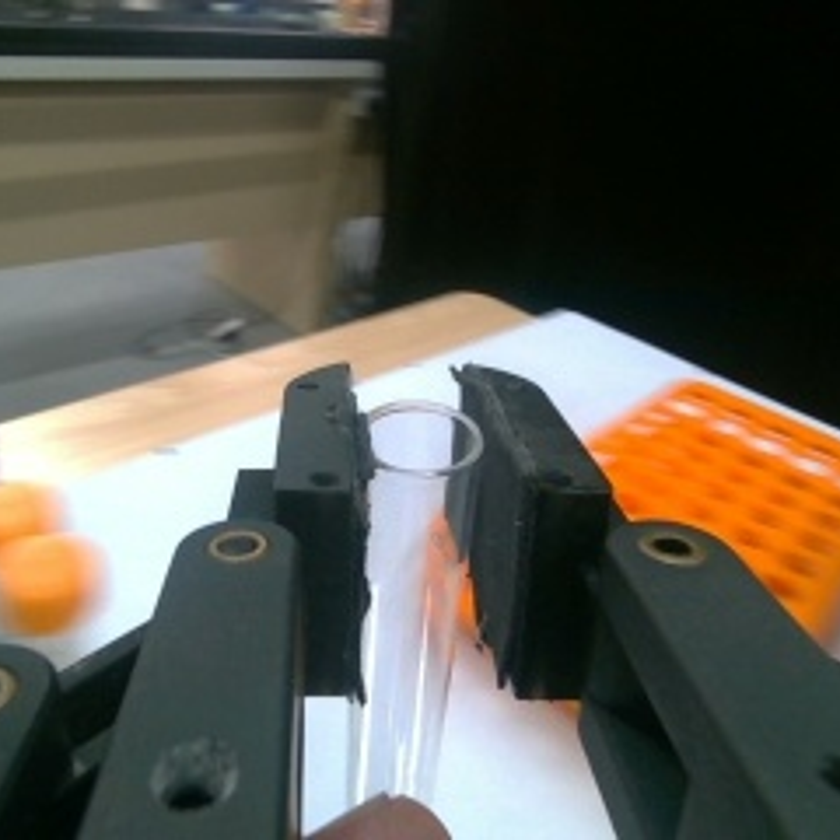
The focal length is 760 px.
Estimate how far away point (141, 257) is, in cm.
252.4
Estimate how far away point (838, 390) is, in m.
1.056
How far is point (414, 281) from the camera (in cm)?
157.9
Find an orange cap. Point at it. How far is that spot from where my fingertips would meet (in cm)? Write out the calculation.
Where the fingertips would meet: pixel (395, 433), depth ≈ 11.2 cm
Orange cap: pixel (43, 568), depth ≈ 16.1 cm
Ahead = object depth - fingertip depth = 16.1 - 11.2 = 4.9 cm
Right of the fingertips ≈ -7.0 cm
Down from the fingertips ≈ 3.0 cm
Distance = sqrt(ahead^2 + right^2 + down^2) = sqrt(4.9^2 + (-7.0)^2 + 3.0^2) = 9.1 cm
